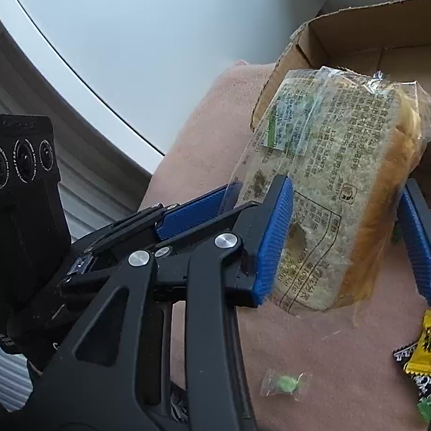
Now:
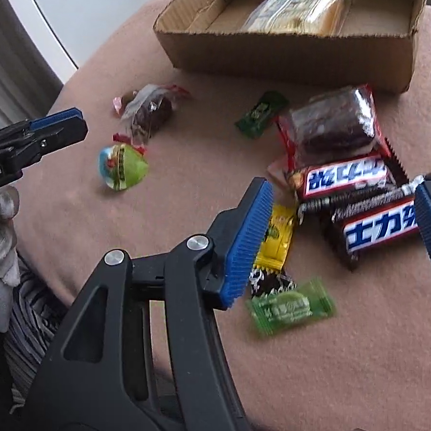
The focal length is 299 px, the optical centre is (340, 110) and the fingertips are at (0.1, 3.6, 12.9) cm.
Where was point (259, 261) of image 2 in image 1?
[427, 369]
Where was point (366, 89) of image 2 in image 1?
out of view
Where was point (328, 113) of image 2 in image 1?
out of view
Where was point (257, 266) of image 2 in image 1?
[425, 374]
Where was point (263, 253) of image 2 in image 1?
[430, 361]
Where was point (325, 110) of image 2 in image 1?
out of view
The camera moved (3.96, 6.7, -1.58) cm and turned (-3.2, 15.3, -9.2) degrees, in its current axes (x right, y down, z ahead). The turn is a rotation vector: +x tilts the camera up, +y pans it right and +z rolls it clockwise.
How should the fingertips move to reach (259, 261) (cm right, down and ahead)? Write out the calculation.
Match in image 1: (427, 369)
Lens distortion: too large to triangulate
Depth by eye ≈ 15.7 cm
Right of the camera ≈ -4.8 cm
Down from the camera ≈ 9.0 cm
From the fingertips = (right, down, depth) - fingertips = (-4.8, 9.0, 15.7) - (0.1, 3.6, 12.9) = (-4.9, 5.4, 2.8) cm
Would the fingertips close on that exact spot? no
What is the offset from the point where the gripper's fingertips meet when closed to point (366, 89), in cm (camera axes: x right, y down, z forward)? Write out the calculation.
Match in image 1: out of view, so can't triangulate
Depth by eye ≈ 20.6 cm
Right of the camera = (x - centre x) × depth / focal length = (366 - 340) × 20.6 / 299 = 1.8 cm
Down from the camera = (y - centre y) × depth / focal length = (89 - 110) × 20.6 / 299 = -1.4 cm
From the fingertips = (right, down, depth) - fingertips = (1.8, -1.4, 20.6) - (0.1, 3.6, 12.9) = (1.7, -5.0, 7.7) cm
Would the fingertips close on that exact spot? no
